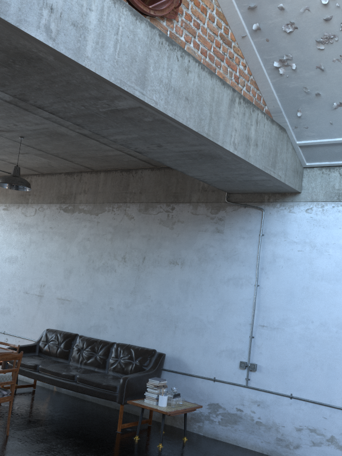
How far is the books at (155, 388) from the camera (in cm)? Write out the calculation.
Endpoints: (146, 387), (167, 387)
True size ≈ 27.9 cm
Size in the image = 167 − 146 = 21 px
Focal length ≈ 530 px
Distance from the camera = focal length × true size ÷ size in the image = 530 × 27.9 ÷ 21 = 704.1 cm
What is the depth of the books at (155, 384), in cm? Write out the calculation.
Endpoints: (146, 384), (166, 383)
True size ≈ 26.3 cm
Size in the image = √((166 − 146)² + (384 − 383)²) = 20 px
Distance from the camera = focal length × true size ÷ size in the image = 530 × 26.3 ÷ 20 = 697.0 cm
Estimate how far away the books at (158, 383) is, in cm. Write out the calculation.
Endpoints: (147, 383), (166, 383)
True size ≈ 25.2 cm
Size in the image = 166 − 147 = 19 px
Distance from the camera = focal length × true size ÷ size in the image = 530 × 25.2 ÷ 19 = 702.9 cm
